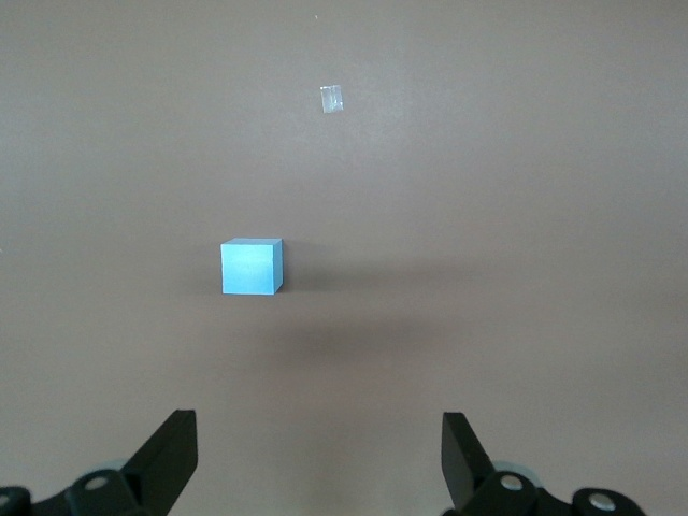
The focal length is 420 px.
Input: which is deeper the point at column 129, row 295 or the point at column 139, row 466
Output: It would be the point at column 129, row 295.
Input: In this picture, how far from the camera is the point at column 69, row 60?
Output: Somewhere near 0.486 m.
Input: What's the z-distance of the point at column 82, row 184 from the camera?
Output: Approximately 0.515 m.
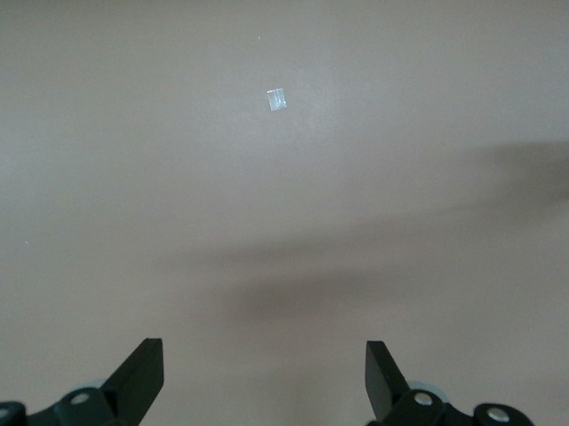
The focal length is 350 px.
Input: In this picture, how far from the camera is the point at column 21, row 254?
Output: Somewhere near 0.564 m.
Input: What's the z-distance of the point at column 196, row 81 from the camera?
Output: Approximately 0.514 m.
